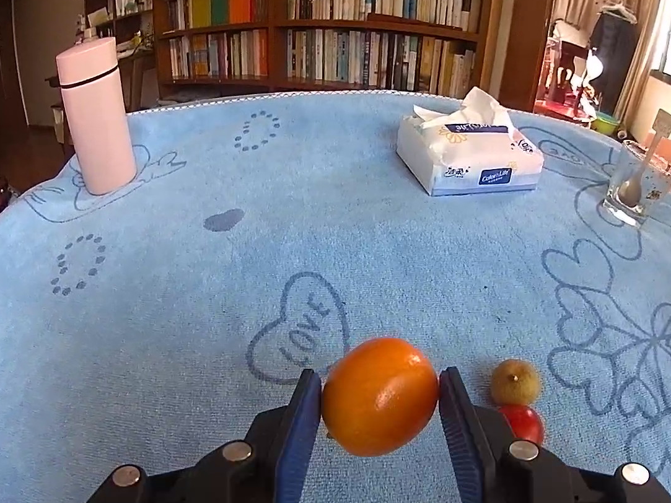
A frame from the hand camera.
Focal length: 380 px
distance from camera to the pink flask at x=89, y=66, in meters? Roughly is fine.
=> 0.22 m, roughly.
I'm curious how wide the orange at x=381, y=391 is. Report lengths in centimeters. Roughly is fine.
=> 4 cm or so.
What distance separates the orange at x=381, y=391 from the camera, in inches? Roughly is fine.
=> The depth is 4 in.
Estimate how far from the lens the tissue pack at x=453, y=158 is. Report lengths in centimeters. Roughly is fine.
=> The tissue pack at x=453, y=158 sits about 31 cm away.
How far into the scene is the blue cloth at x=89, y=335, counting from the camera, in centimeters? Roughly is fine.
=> It's about 19 cm away.
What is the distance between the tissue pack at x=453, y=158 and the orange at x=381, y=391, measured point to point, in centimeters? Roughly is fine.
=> I'd say 25 cm.
